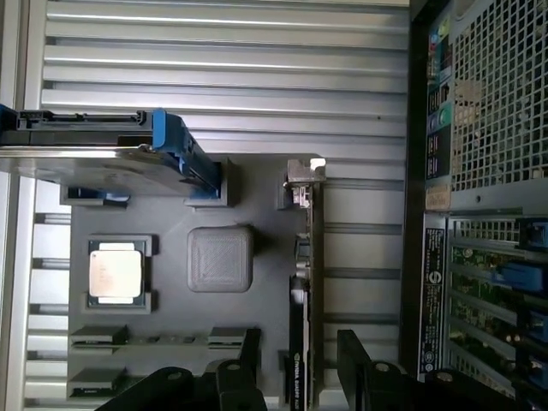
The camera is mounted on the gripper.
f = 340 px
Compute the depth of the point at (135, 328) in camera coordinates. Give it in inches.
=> 11.2 in
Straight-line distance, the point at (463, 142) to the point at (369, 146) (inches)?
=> 3.4 in
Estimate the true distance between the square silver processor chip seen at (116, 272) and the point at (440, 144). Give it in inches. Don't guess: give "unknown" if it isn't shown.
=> 10.9 in
